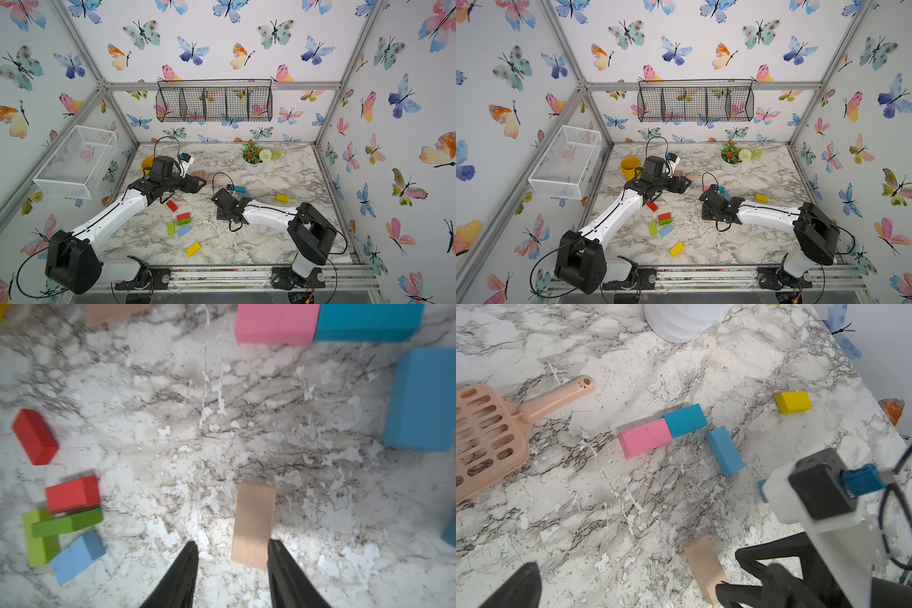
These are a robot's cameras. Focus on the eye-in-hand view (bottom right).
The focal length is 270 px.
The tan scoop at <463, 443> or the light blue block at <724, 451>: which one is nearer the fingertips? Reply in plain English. Of the tan scoop at <463, 443> and the light blue block at <724, 451>, the one the claw is nearest to is the tan scoop.
